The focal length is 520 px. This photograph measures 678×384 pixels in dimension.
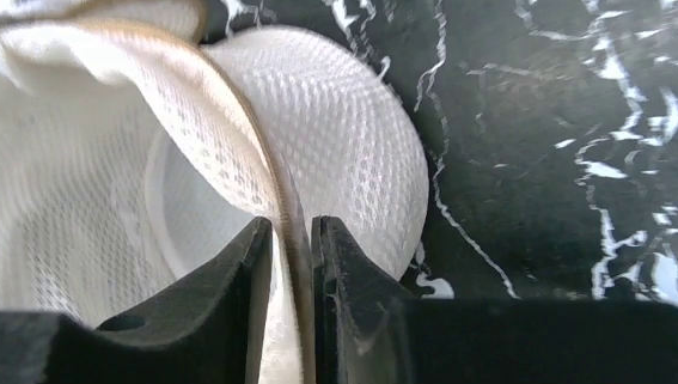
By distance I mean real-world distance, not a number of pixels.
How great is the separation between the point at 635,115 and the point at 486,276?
8.4 cm

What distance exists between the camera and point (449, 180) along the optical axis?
8.80 inches

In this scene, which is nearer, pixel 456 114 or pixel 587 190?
pixel 587 190

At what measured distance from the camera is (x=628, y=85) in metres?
0.186

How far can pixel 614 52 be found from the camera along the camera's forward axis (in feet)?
0.615

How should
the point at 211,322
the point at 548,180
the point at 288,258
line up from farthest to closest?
the point at 548,180 > the point at 288,258 > the point at 211,322

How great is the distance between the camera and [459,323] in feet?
0.112

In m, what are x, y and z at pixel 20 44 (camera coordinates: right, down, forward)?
(-0.095, -0.044, 0.148)

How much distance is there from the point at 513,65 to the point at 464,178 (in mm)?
50

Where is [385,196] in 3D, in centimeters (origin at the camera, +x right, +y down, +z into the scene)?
(1.6, 0.2, 18.5)

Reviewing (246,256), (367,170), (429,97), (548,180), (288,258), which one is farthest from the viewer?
(429,97)

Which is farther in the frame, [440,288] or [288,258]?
[440,288]

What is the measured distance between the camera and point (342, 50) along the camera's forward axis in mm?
237

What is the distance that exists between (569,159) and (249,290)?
0.484ft

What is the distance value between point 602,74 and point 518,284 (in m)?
0.086

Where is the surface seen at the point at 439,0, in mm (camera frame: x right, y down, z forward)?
(42, -81, 217)

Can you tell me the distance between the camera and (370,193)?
18.1 cm

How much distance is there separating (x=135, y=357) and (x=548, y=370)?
0.031 meters

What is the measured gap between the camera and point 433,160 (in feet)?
0.743

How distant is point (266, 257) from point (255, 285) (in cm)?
1.6

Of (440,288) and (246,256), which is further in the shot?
(440,288)

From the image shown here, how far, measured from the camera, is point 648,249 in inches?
7.44

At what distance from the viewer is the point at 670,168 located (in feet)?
0.600
